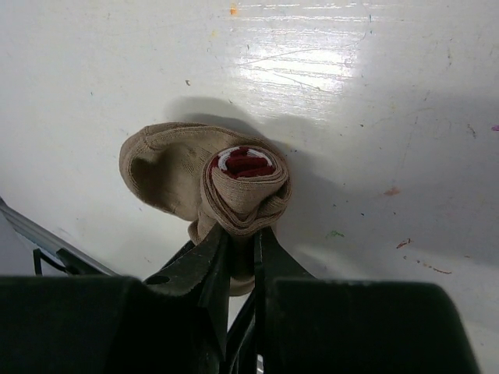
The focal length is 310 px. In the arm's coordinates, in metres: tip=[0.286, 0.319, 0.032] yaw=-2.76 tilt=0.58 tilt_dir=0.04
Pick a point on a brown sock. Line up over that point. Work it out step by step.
Brown sock: at (205, 174)
Where the gripper would land: (267, 198)
Offset right in the picture ≈ -0.009 m
Offset up in the picture ≈ 0.033 m
Picture right, in the arm's axes = (cos(yaw), sin(yaw)) = (cos(-2.76), sin(-2.76)) = (-0.928, -0.372)
Picture up, in the arm's axes = (-sin(yaw), cos(yaw)) = (0.372, -0.928)
Move = offset right × picture right + offset up × picture up = -0.009 × (-0.928, -0.372) + 0.033 × (0.372, -0.928) = (0.021, -0.027) m
Goal = tip + move = (0.286, 0.319) + (0.021, -0.027) = (0.307, 0.292) m
Length of the move = √(0.021² + (-0.027)²) = 0.034 m
Lined up before moving (within 0.02 m)? 0.034 ≥ 0.02, so no
